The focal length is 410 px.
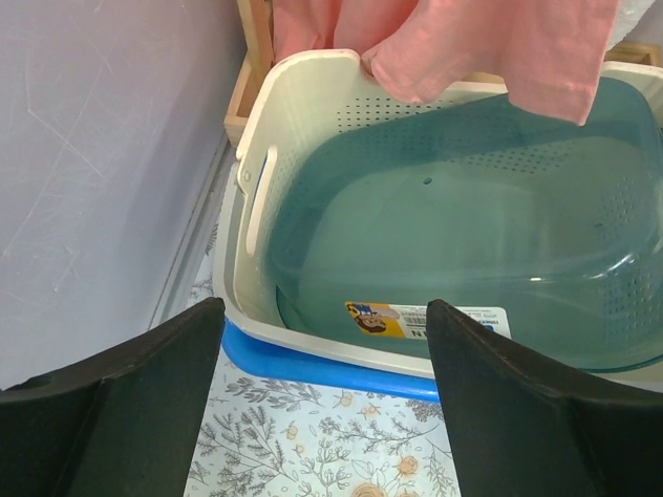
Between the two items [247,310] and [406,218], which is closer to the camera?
[247,310]

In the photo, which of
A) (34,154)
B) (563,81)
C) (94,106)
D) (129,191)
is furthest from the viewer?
(129,191)

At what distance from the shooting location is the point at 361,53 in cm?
40.8

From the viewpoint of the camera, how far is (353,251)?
1.590 ft

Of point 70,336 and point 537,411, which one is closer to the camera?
point 537,411

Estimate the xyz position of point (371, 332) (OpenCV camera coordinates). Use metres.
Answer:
(0.035, 0.073, 0.351)

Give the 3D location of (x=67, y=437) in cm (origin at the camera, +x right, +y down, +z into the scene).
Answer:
(-4.0, 2.9, 6.1)

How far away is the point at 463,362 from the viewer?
107 millimetres

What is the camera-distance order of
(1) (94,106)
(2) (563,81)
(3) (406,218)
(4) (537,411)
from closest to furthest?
(4) (537,411), (2) (563,81), (1) (94,106), (3) (406,218)

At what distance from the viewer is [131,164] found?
0.415 meters

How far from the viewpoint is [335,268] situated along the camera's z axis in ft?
1.559

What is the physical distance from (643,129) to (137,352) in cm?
41.8

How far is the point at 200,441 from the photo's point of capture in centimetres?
44.2

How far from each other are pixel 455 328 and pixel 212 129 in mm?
532

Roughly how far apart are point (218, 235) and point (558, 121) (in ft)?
1.041

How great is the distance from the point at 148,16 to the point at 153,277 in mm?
286

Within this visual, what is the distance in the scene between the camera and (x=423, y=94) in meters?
0.361

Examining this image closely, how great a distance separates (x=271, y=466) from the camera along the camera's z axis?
1.420 feet

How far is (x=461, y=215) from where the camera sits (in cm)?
48.0

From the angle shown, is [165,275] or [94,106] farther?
[165,275]

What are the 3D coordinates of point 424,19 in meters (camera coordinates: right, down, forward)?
(0.068, -0.167, 0.297)

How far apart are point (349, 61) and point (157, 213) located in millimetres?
277

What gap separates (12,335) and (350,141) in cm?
36.5
